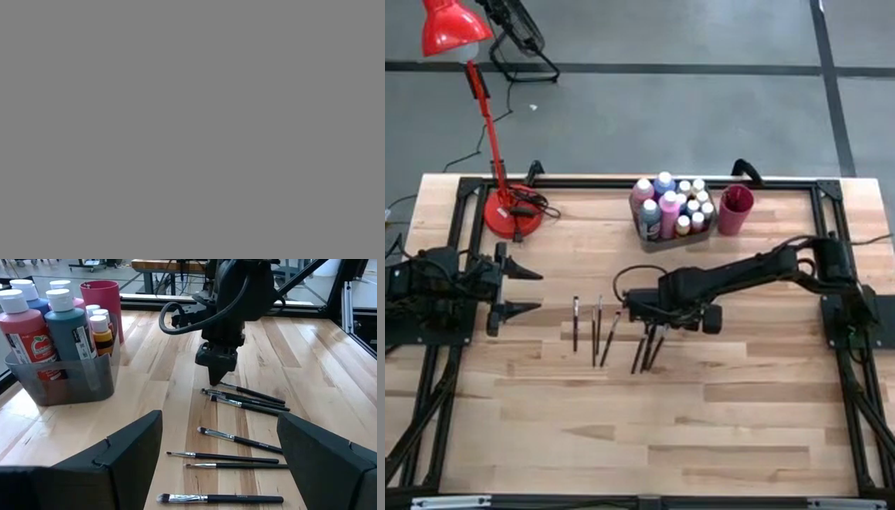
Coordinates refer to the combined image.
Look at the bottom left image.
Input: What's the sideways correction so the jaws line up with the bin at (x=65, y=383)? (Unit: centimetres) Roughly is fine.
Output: 21 centimetres to the left, approximately.
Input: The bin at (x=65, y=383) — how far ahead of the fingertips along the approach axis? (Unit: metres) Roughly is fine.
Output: Around 0.22 metres to go.
